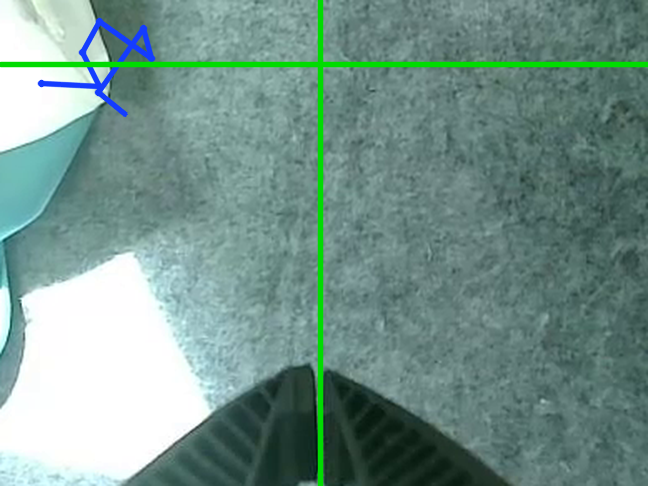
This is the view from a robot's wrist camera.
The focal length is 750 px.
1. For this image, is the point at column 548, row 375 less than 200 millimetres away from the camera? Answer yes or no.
No
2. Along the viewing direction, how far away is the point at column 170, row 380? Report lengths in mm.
Roughly 260 millimetres
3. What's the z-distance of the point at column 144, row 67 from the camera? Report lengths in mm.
Roughly 262 millimetres
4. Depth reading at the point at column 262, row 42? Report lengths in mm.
Roughly 257 millimetres
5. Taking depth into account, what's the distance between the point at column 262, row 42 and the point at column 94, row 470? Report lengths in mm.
Roughly 158 millimetres
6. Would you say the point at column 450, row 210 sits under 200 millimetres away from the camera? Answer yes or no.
No
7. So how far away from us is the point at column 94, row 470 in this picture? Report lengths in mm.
Roughly 263 millimetres
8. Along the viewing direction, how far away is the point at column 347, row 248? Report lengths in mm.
Roughly 254 millimetres
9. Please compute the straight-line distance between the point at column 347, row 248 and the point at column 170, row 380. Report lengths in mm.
Roughly 76 millimetres
